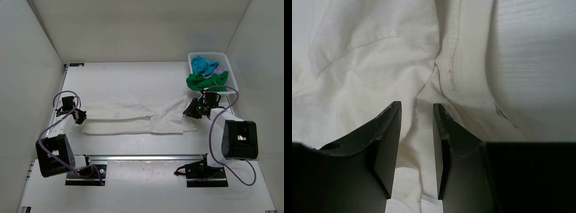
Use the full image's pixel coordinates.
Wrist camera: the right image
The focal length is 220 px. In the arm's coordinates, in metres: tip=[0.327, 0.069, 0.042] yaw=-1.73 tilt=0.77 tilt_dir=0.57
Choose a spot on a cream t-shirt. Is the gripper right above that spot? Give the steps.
Cream t-shirt: at (376, 48)
Spot straight below the gripper: (429, 100)
Error right in the image ≈ -0.048 m
Error up in the image ≈ 0.035 m
Image right, in the arm's axes = (cos(yaw), sin(yaw)) = (cos(-1.73), sin(-1.73)) = (-0.159, -0.987)
Image up, in the arm's axes = (-sin(yaw), cos(yaw)) = (0.987, -0.159)
Move = error right · image right + error up · image up = -0.048 · (-0.159, -0.987) + 0.035 · (0.987, -0.159) = (0.042, 0.042) m
Target = tip + move = (0.327, 0.069) + (0.042, 0.042) = (0.369, 0.111) m
Distance to move = √(0.042² + 0.042²) = 0.059 m
Lined up (within 0.02 m)? 0.059 ≥ 0.02, so no
